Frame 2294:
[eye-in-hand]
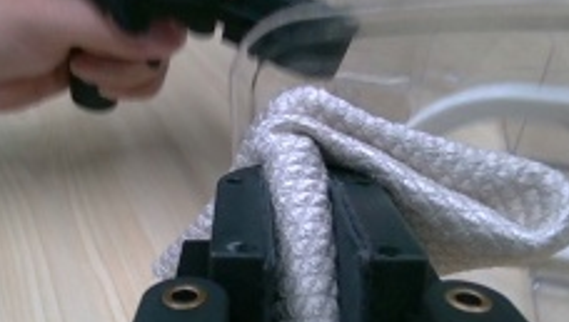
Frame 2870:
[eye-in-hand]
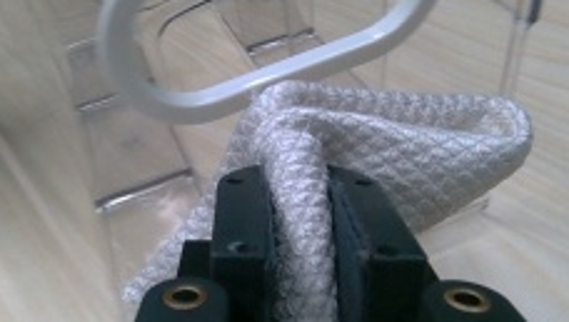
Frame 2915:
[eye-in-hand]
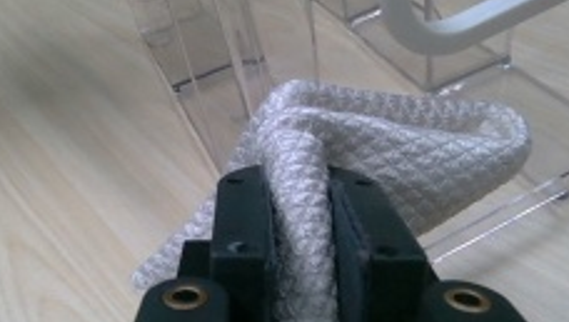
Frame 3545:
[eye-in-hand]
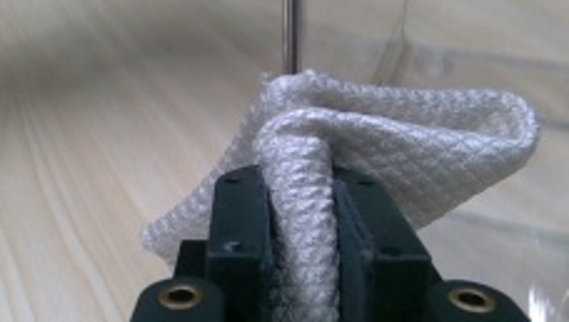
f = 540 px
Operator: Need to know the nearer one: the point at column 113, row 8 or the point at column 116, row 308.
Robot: the point at column 116, row 308
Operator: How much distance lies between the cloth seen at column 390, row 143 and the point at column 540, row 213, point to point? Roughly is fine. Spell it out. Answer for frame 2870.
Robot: twelve centimetres
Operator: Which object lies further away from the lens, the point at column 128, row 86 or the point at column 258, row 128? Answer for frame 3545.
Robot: the point at column 128, row 86
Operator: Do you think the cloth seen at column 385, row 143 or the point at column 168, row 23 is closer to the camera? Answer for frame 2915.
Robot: the cloth seen at column 385, row 143
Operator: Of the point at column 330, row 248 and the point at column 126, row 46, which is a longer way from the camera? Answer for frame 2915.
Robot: the point at column 126, row 46
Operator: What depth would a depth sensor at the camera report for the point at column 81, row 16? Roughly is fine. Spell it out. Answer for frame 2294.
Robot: twenty centimetres
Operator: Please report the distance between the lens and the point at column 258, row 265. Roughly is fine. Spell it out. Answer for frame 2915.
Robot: seven centimetres
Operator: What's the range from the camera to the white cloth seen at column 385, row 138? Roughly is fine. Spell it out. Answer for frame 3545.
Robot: eleven centimetres
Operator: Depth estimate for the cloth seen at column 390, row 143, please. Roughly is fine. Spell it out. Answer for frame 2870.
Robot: twelve centimetres
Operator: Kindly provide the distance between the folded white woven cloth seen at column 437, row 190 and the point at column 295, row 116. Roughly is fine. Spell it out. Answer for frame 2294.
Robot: three centimetres
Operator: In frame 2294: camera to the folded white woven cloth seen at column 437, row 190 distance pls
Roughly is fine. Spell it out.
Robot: ten centimetres
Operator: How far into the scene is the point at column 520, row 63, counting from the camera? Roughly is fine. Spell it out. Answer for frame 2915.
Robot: twenty-six centimetres
